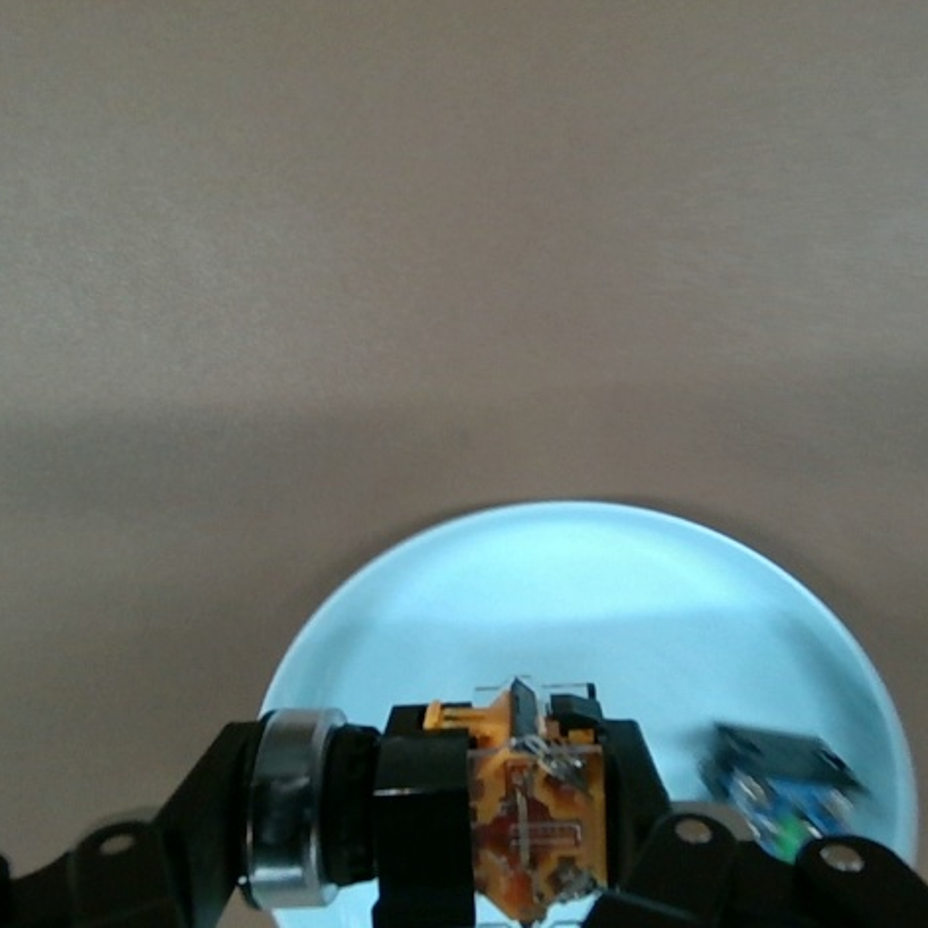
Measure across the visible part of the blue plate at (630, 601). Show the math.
True size ≈ 15.0 cm
Edges: (346, 584), (894, 712)
Size in the image = √((894 - 346)² + (712 - 584)²) = 563 px
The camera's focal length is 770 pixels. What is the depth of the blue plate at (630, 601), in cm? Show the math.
Depth = focal length · true size / size in the image = 770 · 15.0 / 563 = 20.5 cm
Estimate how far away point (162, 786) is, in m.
0.239
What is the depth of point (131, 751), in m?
0.238
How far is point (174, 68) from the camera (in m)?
0.208
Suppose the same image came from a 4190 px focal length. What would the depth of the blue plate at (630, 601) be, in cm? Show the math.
Depth = focal length · true size / size in the image = 4190 · 15.0 / 563 = 111.6 cm
